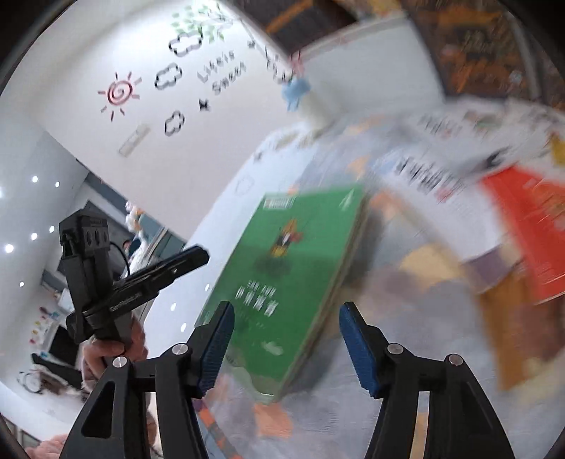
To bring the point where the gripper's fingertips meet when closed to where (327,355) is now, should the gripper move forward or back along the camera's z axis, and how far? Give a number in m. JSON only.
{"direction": "forward", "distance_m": 0.047}

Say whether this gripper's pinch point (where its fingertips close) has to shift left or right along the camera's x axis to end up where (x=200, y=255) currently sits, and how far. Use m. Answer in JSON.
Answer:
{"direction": "left", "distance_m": 0.084}

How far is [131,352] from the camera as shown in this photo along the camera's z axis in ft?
0.563

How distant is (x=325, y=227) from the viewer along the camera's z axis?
0.717 feet

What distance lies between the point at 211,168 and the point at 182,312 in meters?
1.259

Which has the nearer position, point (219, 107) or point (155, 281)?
point (155, 281)

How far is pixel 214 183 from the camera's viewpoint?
143.1 cm

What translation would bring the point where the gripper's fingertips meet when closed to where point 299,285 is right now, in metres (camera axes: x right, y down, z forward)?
(0.012, -0.003, 0.074)

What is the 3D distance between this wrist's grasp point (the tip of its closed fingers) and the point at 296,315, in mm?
64

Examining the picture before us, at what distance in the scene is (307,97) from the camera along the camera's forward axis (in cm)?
38.5

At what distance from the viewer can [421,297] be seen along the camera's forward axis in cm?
15.0

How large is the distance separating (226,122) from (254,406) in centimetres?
167.6

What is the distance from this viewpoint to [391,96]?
0.343 m

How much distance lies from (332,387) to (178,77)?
6.040 feet

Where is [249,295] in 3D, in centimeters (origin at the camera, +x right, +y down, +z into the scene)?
(-3.9, 5.0, 23.4)

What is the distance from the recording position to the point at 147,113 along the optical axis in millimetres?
1026

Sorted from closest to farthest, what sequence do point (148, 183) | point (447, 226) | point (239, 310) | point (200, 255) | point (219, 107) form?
point (447, 226) < point (200, 255) < point (239, 310) < point (148, 183) < point (219, 107)

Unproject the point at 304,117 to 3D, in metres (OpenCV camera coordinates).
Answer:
(0.045, -0.302, 0.428)

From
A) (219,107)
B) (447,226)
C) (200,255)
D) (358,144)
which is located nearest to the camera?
(447,226)

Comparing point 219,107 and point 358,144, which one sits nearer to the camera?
point 358,144

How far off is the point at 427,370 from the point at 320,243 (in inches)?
6.36

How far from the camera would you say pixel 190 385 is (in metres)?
0.061

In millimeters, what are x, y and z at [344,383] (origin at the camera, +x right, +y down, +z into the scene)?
(49, 111, 151)

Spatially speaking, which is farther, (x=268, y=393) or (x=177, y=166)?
(x=177, y=166)

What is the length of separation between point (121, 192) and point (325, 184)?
1.371m

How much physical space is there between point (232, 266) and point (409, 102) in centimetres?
45.4

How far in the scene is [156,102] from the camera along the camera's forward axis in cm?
103.9
